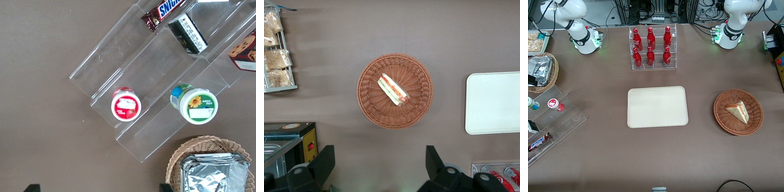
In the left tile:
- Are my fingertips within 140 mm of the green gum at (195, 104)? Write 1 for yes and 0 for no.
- 0
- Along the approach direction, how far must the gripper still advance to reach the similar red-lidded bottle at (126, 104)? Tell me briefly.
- Approximately 223 mm.
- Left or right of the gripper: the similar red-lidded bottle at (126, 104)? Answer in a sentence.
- The answer is right.
